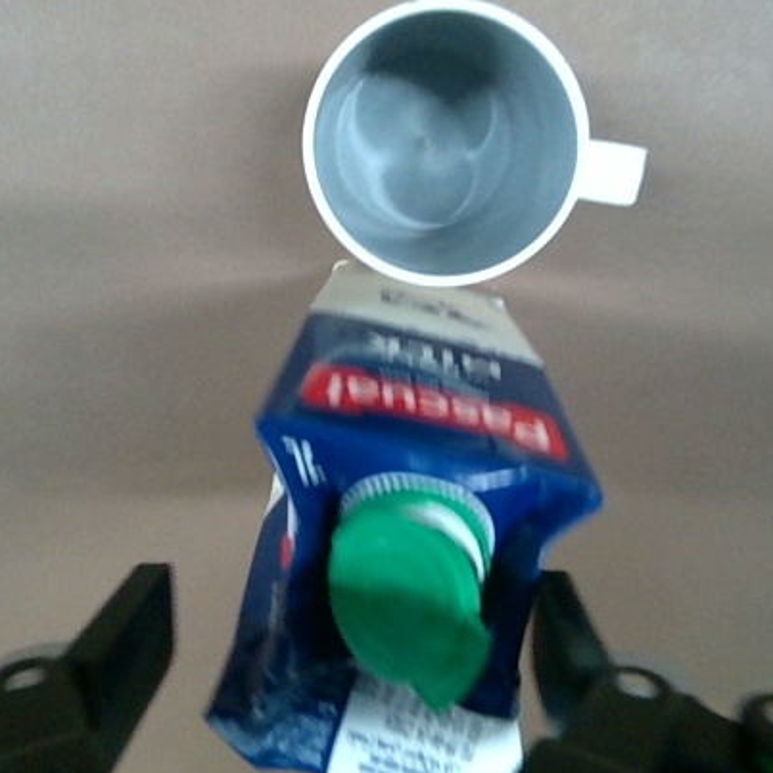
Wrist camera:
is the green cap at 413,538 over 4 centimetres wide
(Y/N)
N

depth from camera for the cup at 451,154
30.5 centimetres

